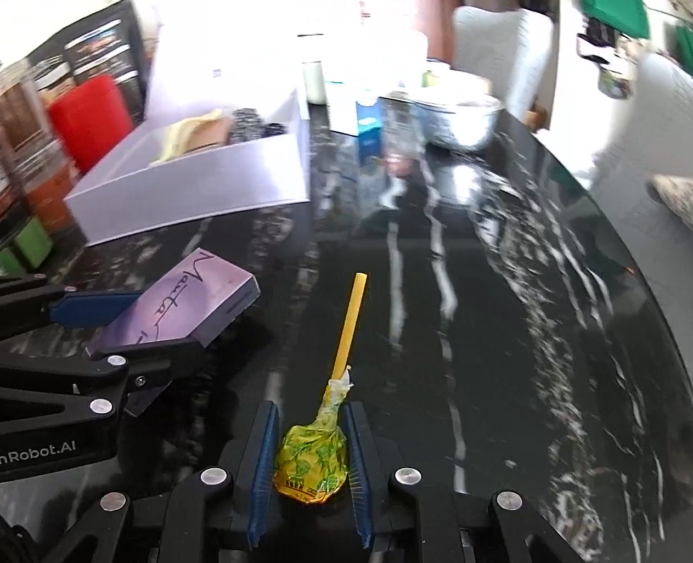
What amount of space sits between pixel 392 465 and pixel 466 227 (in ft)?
0.633

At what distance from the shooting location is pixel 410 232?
0.231 metres

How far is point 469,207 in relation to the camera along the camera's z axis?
25.2 centimetres

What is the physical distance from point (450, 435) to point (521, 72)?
622 mm

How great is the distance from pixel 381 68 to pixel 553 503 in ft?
1.813

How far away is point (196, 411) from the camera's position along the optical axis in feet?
0.474

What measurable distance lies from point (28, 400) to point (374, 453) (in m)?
0.101

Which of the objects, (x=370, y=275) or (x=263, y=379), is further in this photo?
(x=370, y=275)

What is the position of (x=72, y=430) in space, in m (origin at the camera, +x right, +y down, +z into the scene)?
(-0.074, 0.039, 0.062)

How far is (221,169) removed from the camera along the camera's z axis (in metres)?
0.241

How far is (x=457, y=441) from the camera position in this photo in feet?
0.423

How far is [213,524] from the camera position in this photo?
0.178 ft

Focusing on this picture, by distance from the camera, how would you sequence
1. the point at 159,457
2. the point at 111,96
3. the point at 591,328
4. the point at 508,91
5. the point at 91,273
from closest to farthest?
the point at 159,457
the point at 591,328
the point at 91,273
the point at 111,96
the point at 508,91

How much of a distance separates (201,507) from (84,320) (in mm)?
135

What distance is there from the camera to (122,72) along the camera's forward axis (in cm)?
35.0

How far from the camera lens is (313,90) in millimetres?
454

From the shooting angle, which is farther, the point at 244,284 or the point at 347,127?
the point at 347,127

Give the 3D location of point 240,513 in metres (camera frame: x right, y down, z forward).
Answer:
(-0.022, 0.051, 0.059)

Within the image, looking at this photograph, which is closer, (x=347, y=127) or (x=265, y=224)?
(x=265, y=224)

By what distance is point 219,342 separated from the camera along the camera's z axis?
0.174m

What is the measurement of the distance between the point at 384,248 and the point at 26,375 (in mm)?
204

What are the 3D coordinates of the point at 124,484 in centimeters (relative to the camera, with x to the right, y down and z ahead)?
(-10.6, 9.6, 11.4)

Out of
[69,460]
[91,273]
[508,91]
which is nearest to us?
[69,460]
